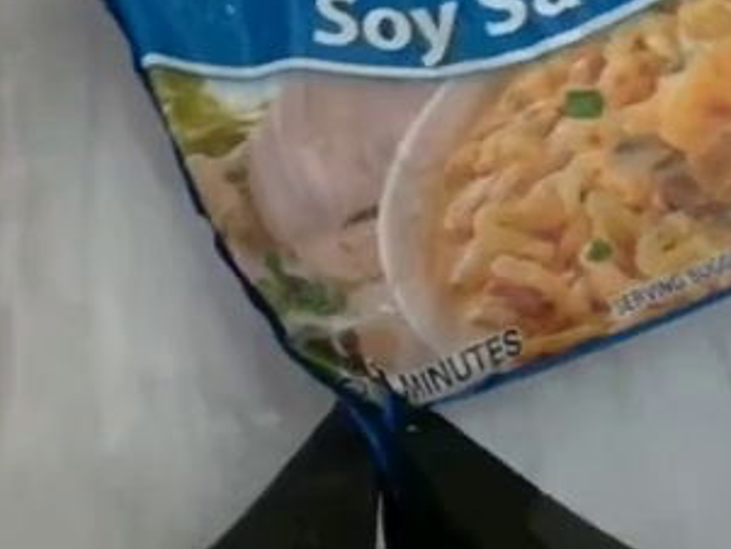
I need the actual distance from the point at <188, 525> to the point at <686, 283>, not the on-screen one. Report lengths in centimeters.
7.9 cm
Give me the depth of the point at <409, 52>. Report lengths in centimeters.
10.8 cm
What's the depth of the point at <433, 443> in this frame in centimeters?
8.8 cm
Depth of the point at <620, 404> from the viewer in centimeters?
13.2 cm
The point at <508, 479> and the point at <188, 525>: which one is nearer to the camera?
The point at <508, 479>
